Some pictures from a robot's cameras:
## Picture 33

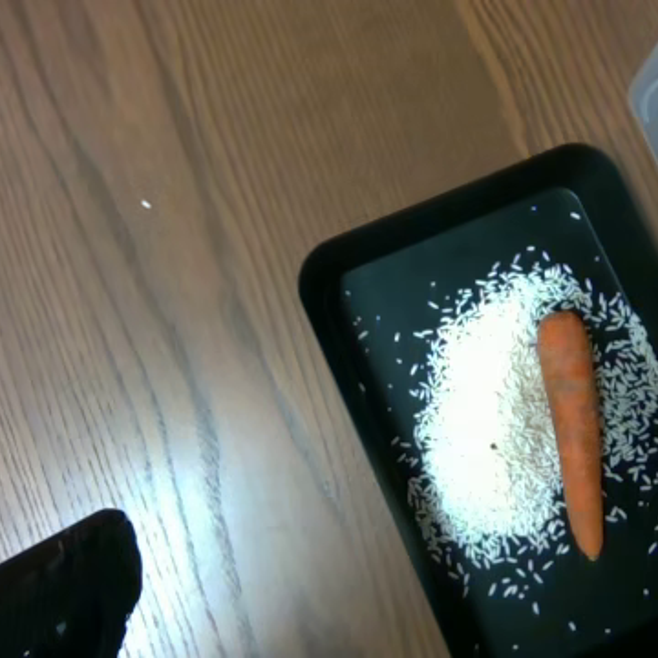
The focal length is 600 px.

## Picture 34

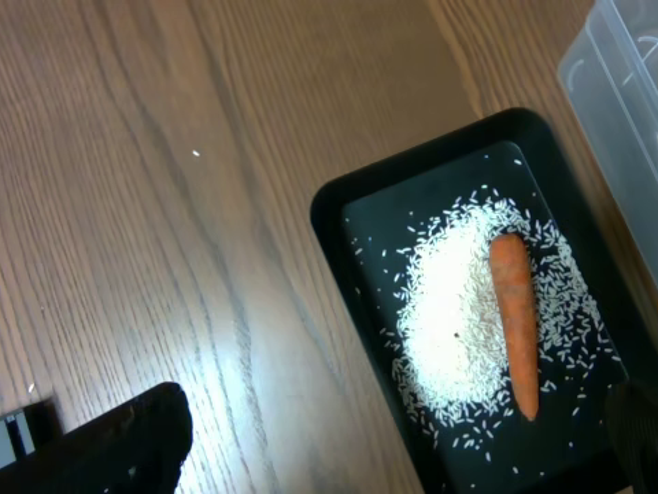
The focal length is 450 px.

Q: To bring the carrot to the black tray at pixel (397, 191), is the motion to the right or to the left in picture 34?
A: left
